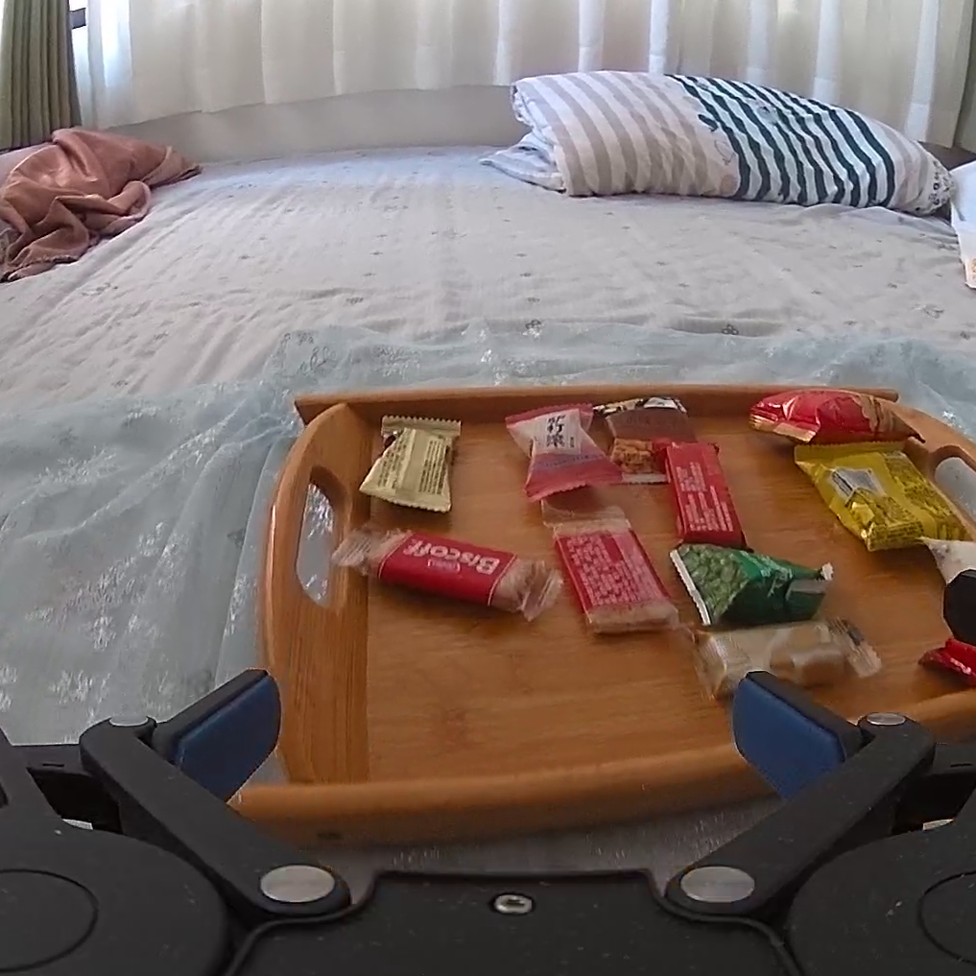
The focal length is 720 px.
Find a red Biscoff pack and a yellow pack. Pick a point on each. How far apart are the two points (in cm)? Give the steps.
Red Biscoff pack: pixel (445, 568), depth ≈ 27.9 cm
Yellow pack: pixel (882, 494), depth ≈ 33.0 cm
Difference across the image ≈ 21.6 cm
Depth difference = 33.0 - 27.9 = 5.1 cm
Total distance = sqrt(difference across the image^2 + depth difference^2) = sqrt(21.6^2 + 5.1^2) = 22.2 cm
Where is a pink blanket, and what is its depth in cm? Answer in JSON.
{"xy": [76, 197], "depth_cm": 82.6}
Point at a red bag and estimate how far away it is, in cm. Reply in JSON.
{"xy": [824, 415], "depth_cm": 35.2}
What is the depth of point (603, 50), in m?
1.368
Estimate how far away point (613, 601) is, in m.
0.273
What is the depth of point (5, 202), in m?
0.783
